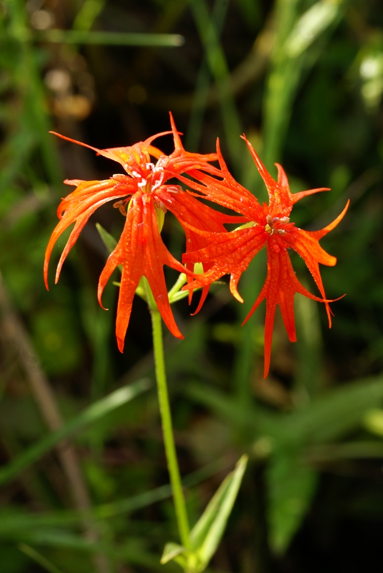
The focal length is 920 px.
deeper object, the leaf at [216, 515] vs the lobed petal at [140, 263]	the leaf
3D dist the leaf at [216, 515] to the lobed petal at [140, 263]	2.8 in
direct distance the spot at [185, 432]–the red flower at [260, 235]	5.6 in
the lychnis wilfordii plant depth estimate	6.4 in
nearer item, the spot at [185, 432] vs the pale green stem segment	the pale green stem segment
